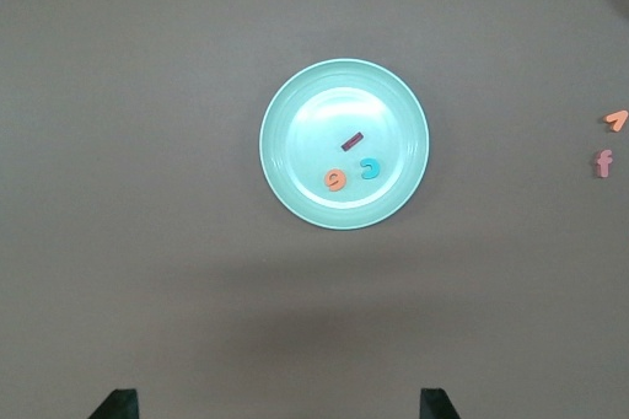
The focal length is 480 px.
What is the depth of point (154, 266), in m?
0.608
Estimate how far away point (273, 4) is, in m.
0.560
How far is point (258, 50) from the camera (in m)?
0.568
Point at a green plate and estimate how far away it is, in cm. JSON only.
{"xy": [344, 128], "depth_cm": 57.0}
